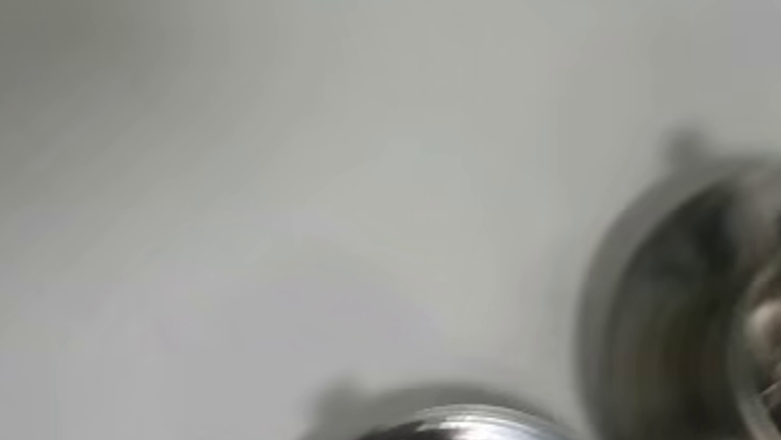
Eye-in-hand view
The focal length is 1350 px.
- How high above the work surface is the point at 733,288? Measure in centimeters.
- 1.7 cm
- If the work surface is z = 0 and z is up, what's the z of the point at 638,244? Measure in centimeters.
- 0.0 cm
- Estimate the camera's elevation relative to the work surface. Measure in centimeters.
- 30.1 cm
